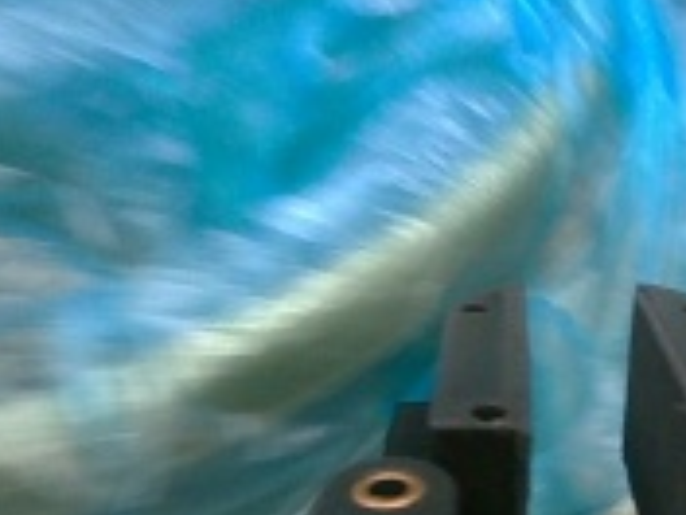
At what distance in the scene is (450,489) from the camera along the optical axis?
0.226ft

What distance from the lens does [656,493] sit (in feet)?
0.283

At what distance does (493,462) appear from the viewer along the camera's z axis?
2.93 inches

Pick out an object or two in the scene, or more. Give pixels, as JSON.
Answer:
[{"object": "blue film", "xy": [578, 509]}]

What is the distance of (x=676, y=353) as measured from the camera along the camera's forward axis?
8.7 cm
